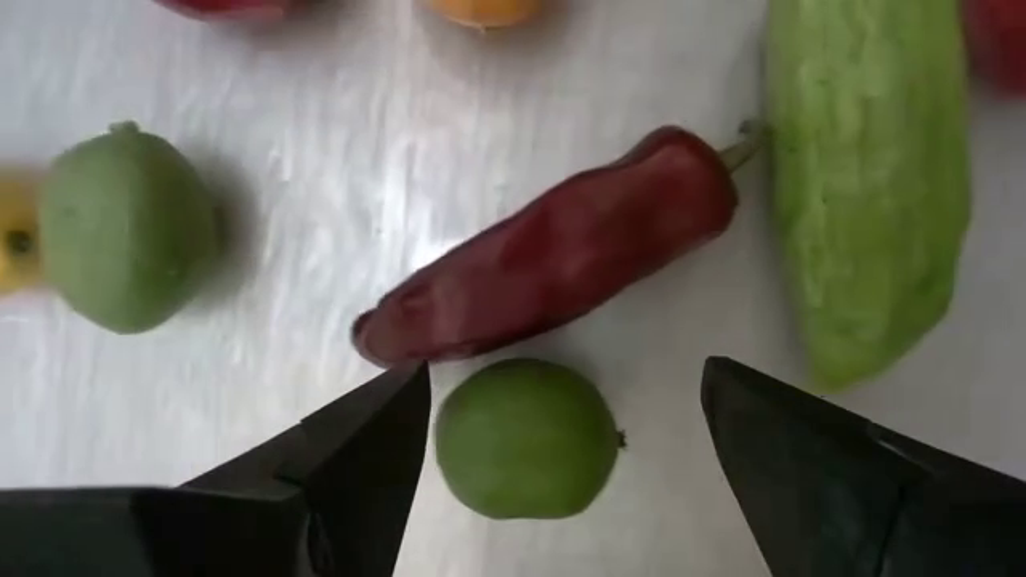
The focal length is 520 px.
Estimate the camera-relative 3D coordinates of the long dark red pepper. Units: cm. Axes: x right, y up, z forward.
(0.7, 0.8, 14.0)
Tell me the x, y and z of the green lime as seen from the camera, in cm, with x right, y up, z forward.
(0.3, -3.8, 13.9)
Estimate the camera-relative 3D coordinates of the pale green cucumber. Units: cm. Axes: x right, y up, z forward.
(8.6, 2.8, 12.7)
